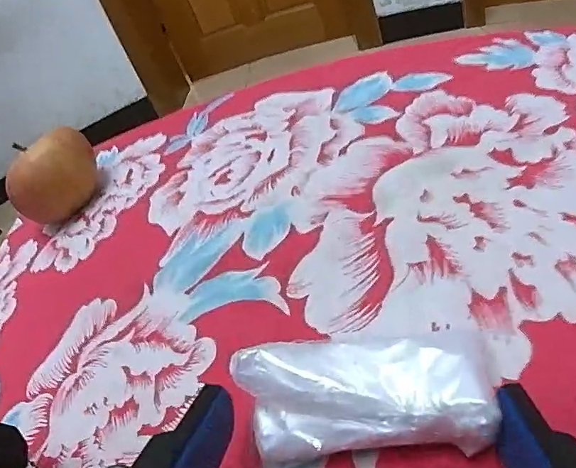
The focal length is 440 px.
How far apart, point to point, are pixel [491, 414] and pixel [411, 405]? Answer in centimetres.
2.1 centimetres
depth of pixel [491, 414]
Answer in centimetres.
9.4 centimetres
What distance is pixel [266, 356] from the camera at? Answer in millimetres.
119 millimetres
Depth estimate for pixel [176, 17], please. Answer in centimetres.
176.6 centimetres
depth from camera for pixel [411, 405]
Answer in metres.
0.101 metres
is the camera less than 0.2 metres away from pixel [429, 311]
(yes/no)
Yes
